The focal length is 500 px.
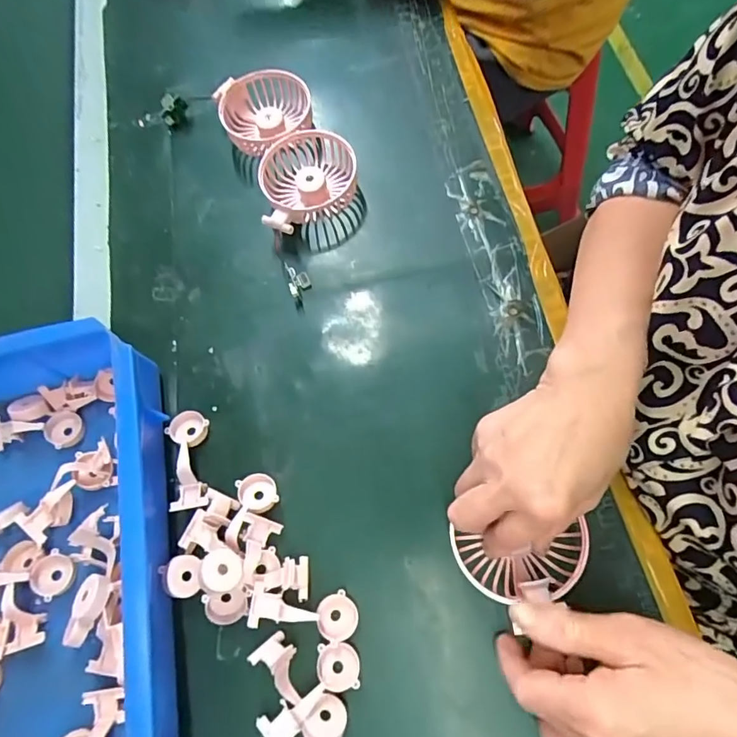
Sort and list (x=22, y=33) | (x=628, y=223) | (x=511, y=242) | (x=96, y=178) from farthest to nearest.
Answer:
(x=22, y=33) → (x=96, y=178) → (x=511, y=242) → (x=628, y=223)

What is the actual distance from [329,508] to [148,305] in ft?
0.816

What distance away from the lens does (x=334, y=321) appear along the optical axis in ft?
1.428

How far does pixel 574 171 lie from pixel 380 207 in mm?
775

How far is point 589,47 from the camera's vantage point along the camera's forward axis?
0.710 metres

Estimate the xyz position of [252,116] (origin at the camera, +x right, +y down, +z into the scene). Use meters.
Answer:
(-0.118, -0.258, 0.511)

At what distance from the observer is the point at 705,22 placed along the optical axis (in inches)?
59.56

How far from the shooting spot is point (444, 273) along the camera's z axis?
448mm

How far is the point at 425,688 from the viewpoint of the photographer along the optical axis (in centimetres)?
33.8

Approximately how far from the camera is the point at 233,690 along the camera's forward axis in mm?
352

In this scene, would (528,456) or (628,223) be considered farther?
(628,223)

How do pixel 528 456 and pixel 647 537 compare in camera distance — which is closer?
pixel 528 456

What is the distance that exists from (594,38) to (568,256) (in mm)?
470

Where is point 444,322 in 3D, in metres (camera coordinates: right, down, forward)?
(0.065, -0.039, 0.431)

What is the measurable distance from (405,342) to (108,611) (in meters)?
0.290

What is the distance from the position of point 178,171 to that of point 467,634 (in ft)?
1.589

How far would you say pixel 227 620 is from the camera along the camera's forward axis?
0.359 metres

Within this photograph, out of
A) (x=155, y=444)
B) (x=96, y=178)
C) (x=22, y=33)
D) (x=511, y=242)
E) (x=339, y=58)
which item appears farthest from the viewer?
(x=22, y=33)

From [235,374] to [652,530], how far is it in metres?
0.340

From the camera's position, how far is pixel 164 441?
40.3cm

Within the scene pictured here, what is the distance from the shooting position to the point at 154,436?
400 mm

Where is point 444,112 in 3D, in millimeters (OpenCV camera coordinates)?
(76, -257, 502)

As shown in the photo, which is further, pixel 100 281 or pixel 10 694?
pixel 100 281
